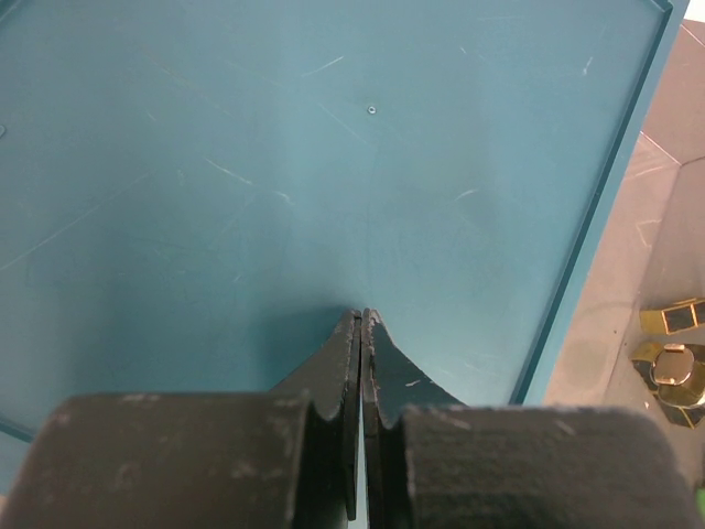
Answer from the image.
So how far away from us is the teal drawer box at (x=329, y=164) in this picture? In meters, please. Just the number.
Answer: 0.158
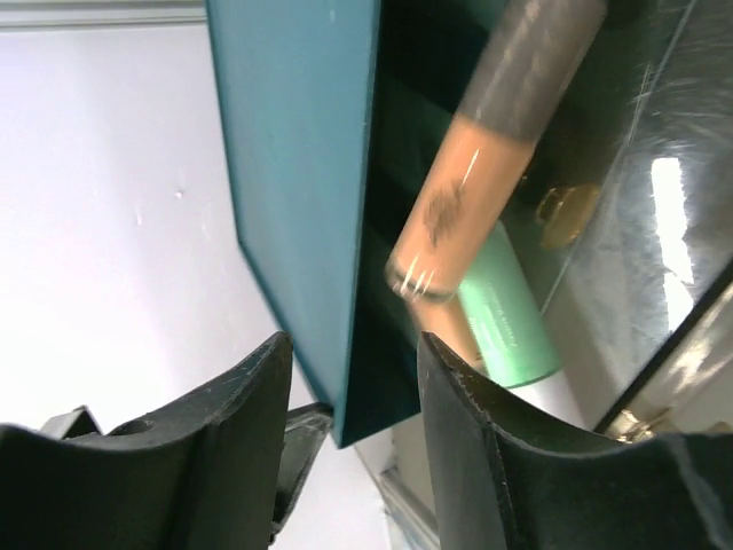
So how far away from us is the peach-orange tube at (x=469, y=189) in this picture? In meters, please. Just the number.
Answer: 0.167
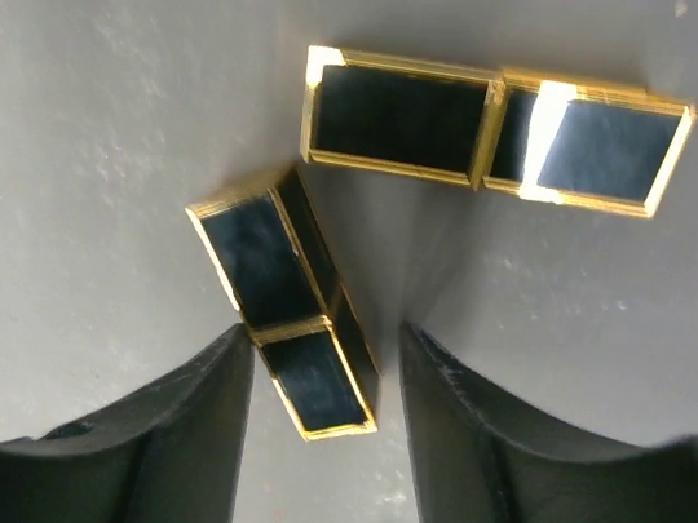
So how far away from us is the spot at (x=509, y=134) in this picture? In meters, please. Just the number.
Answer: 0.105
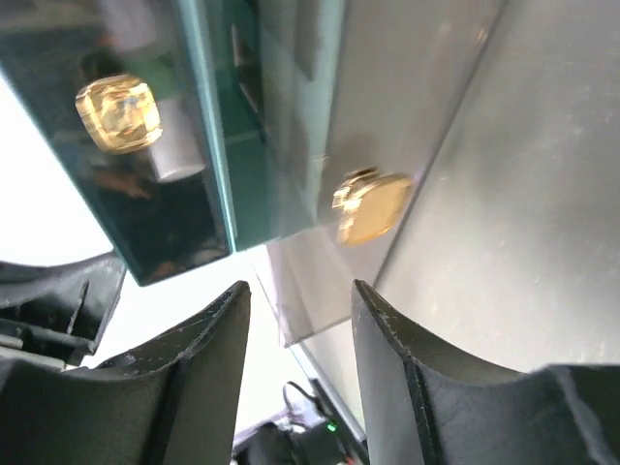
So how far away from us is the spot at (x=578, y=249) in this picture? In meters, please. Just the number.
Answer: 0.125
